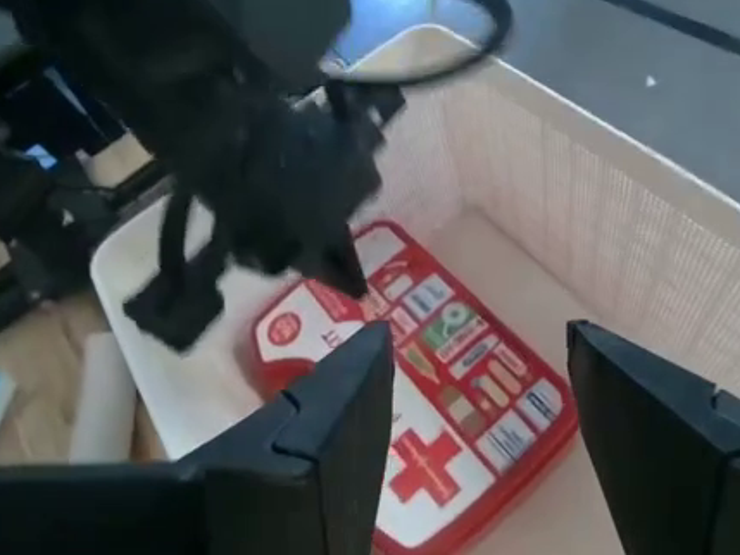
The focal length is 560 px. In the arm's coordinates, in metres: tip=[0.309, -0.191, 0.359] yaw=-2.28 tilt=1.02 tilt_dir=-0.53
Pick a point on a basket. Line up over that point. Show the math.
Basket: pixel (576, 230)
Where the gripper would land: (576, 550)
Offset right in the image ≈ 0.031 m
Offset up in the image ≈ 0.215 m
Image right, in the arm's axes = (cos(yaw), sin(yaw)) = (cos(-2.28), sin(-2.28)) = (-0.651, -0.759)
Image up, in the arm's axes = (-sin(yaw), cos(yaw)) = (0.759, -0.651)
Move = offset right × image right + offset up × image up = 0.031 × (-0.651, -0.759) + 0.215 × (0.759, -0.651) = (0.143, -0.163) m
Target = tip + move = (0.309, -0.191) + (0.143, -0.163) = (0.452, -0.354) m
Length of the move = √(0.143² + (-0.163)²) = 0.217 m
Lined up to begin with (within 0.02 m)? 0.217 ≥ 0.02, so no
